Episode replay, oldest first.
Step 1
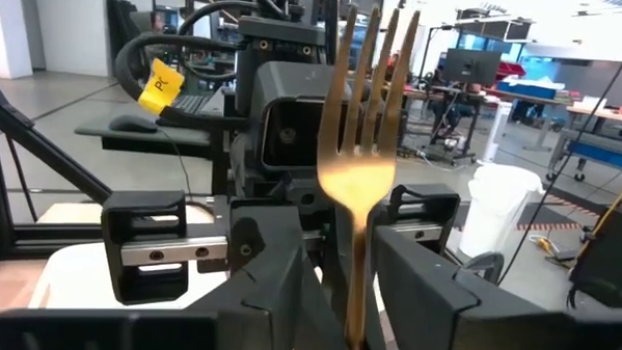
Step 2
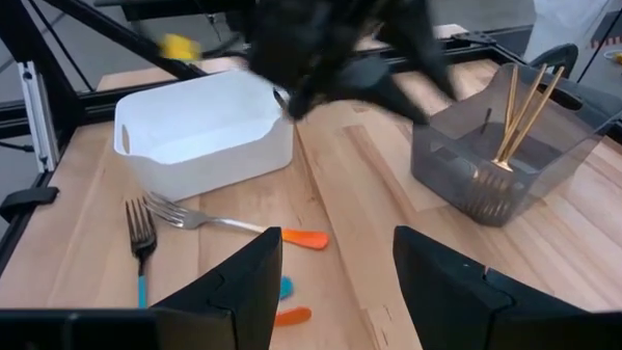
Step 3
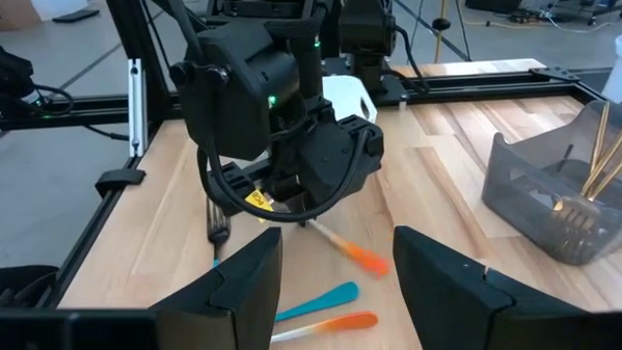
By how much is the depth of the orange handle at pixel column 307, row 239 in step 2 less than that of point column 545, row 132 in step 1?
4.36 m
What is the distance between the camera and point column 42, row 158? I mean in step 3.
1.96 m
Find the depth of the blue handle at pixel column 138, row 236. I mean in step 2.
0.35 m
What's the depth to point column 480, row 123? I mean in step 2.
0.46 m
